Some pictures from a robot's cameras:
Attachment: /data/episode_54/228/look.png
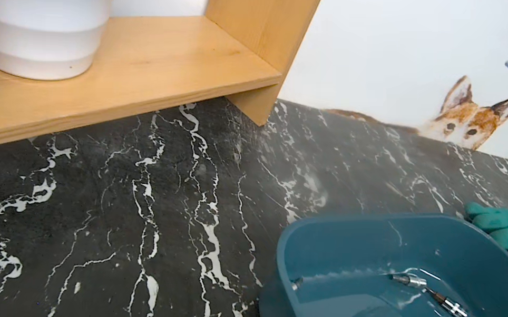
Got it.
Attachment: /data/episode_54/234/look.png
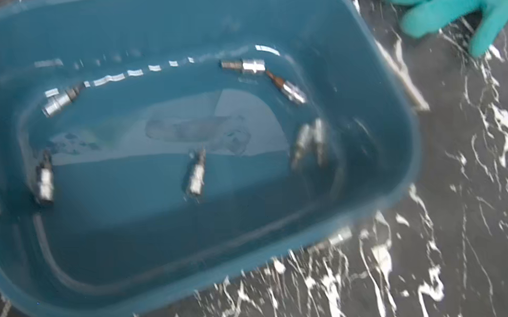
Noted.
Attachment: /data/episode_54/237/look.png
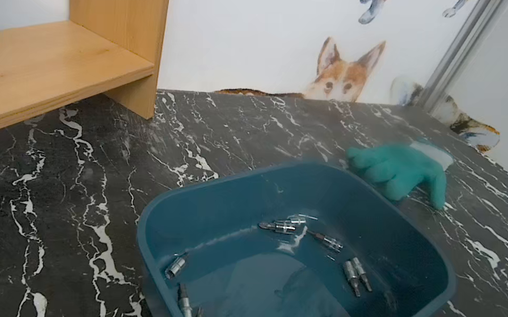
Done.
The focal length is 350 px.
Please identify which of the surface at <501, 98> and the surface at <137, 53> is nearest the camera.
Comparing the surface at <501, 98> with the surface at <137, 53>, the nearer to the camera is the surface at <137, 53>.
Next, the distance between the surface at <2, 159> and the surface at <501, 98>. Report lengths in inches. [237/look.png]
The 3D distance between the surface at <2, 159> and the surface at <501, 98> comes to 34.3 in.
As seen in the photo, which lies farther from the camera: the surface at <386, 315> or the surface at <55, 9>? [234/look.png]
Checking the surface at <386, 315> against the surface at <55, 9>, the farther from the camera turns out to be the surface at <386, 315>.
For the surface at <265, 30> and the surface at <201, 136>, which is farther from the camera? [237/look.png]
Between the surface at <201, 136> and the surface at <265, 30>, the one that lies farther from the camera is the surface at <265, 30>.
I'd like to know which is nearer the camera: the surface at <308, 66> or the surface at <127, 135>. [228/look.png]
From the camera's viewpoint, the closer of the surface at <308, 66> and the surface at <127, 135> is the surface at <127, 135>.
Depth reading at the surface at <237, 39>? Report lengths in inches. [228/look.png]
By my estimate, the surface at <237, 39> is 19.1 in from the camera.
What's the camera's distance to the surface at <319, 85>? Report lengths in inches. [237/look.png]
By my estimate, the surface at <319, 85> is 28.7 in from the camera.
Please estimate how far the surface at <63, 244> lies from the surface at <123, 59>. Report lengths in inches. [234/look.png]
Straight-line distance, the surface at <63, 244> to the surface at <123, 59>: 4.9 in.
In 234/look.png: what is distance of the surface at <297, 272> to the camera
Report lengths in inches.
The distance from the camera to the surface at <297, 272> is 9.5 in.
